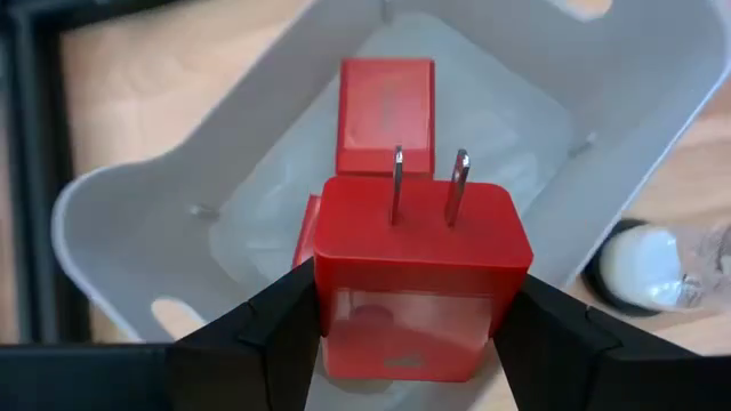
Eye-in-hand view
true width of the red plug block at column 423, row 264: 43 mm.
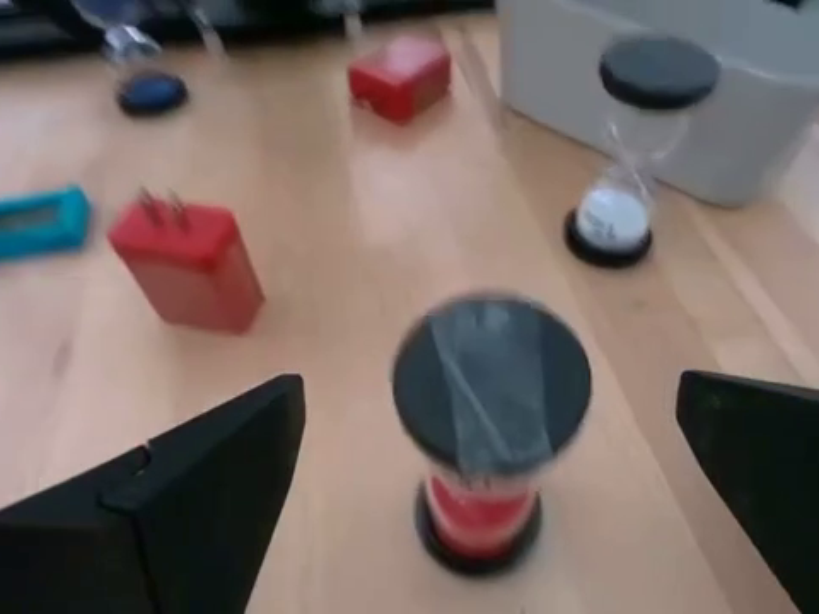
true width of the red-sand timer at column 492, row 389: 38 mm.
